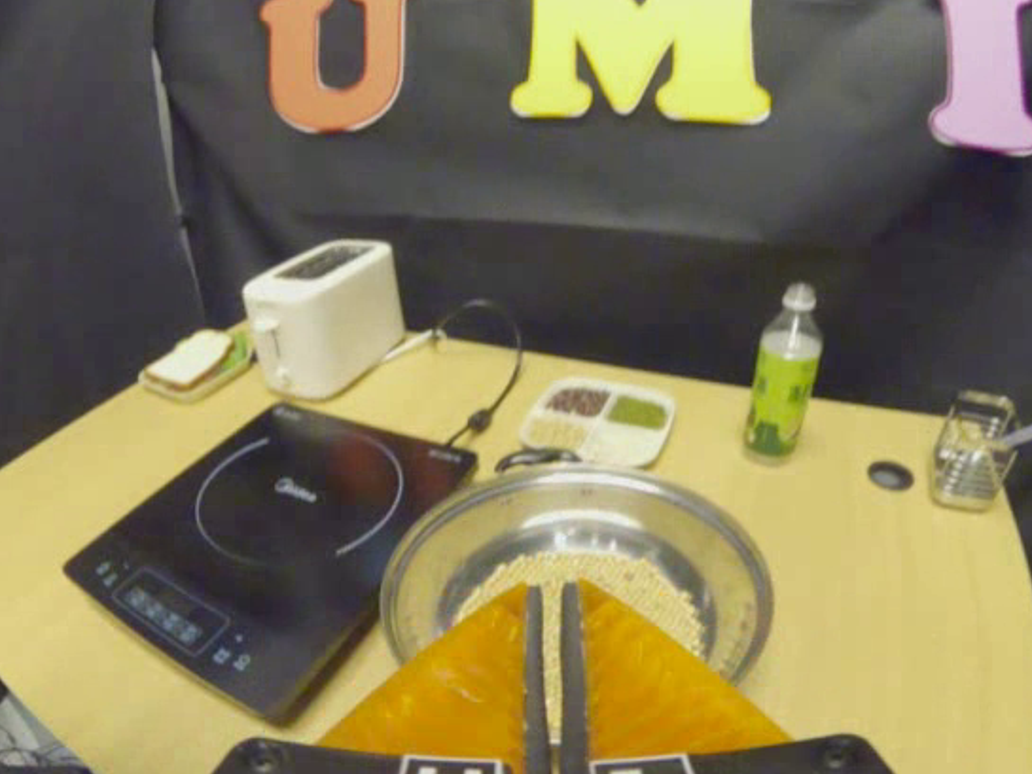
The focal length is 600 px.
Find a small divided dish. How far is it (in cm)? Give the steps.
Position in the image: (601, 417)
Endpoints: (532, 407), (667, 435)
Span in the image = √((667 − 532)² + (435 − 407)²) = 138 px
Real span ≈ 16.2 cm
Depth = focal length × real span / span in the image = 600 × 16.2 / 138 = 70.4 cm
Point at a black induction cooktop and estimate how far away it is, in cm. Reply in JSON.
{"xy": [239, 568], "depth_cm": 41.5}
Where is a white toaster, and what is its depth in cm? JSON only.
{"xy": [322, 303], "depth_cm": 70.8}
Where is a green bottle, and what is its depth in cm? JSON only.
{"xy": [794, 341], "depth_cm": 55.3}
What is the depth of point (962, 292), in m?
0.69
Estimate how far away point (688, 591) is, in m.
0.46
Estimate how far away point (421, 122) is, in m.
0.85
